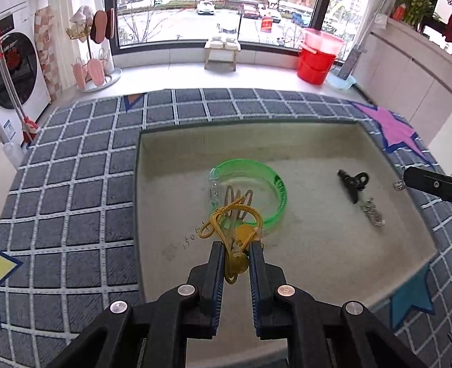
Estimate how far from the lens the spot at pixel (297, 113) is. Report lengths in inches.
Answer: approx. 12.4 in
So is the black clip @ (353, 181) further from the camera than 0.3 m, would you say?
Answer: no
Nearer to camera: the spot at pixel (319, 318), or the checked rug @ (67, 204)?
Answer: the spot at pixel (319, 318)
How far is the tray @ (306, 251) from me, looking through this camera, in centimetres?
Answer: approx. 17.9 cm
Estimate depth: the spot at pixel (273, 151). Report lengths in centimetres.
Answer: approx. 24.8 cm
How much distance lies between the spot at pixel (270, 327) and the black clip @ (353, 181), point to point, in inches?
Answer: approx. 8.2 in
